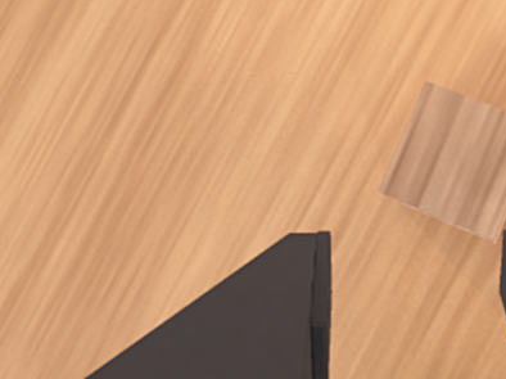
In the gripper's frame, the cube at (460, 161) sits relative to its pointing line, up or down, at 0.8 centimeters up.
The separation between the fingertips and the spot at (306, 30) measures 7.2 centimeters.
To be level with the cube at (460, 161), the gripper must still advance 2.2 centimeters.
